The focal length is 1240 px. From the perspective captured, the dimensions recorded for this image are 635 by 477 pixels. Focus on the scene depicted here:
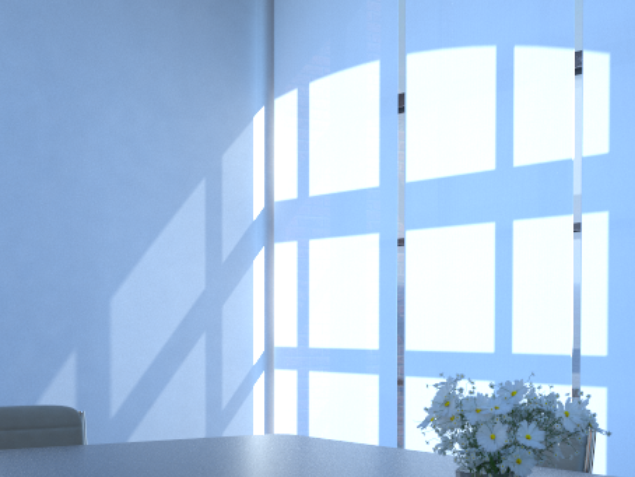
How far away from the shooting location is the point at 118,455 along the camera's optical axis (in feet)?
12.0

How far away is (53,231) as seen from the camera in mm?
6863

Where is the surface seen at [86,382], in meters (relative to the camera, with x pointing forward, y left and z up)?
(6.90, 1.27, -0.80)

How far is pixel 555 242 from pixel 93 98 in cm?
286

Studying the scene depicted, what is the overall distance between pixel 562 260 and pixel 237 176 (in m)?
2.61

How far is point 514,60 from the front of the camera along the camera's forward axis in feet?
19.1

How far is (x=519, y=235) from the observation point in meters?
5.73

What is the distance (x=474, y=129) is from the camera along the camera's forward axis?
19.8 feet

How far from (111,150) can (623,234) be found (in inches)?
122

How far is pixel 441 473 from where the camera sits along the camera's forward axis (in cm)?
316

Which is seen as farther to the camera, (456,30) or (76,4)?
(76,4)

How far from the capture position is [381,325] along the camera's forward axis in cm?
659

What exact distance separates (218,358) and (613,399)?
2.86 m

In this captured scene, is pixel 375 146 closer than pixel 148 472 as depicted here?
No

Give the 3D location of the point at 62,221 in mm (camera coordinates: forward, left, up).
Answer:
(6894, 1380, 83)

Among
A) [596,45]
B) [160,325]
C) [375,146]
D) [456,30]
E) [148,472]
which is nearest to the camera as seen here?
[148,472]

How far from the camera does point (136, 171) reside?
7.16 meters

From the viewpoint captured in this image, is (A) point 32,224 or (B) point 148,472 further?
(A) point 32,224

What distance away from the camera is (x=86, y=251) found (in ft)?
22.8

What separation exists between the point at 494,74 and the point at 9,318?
2847 millimetres

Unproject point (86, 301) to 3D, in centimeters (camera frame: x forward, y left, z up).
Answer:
(694, 127, -35)

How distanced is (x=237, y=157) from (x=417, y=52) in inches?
60.8

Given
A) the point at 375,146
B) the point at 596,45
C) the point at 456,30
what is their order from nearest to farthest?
the point at 596,45, the point at 456,30, the point at 375,146
